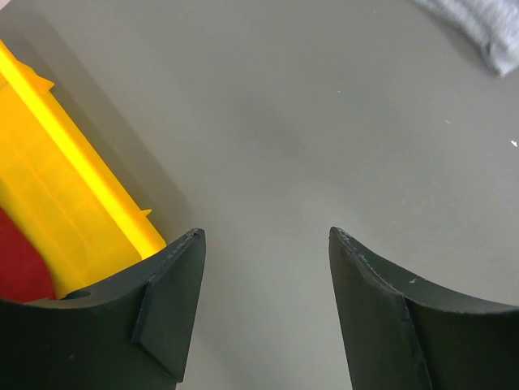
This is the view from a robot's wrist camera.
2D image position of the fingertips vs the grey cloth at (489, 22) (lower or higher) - lower
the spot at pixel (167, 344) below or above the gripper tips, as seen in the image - below
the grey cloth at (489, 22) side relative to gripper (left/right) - right
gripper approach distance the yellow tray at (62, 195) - 0.11 m
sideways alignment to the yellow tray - 0.19 m left
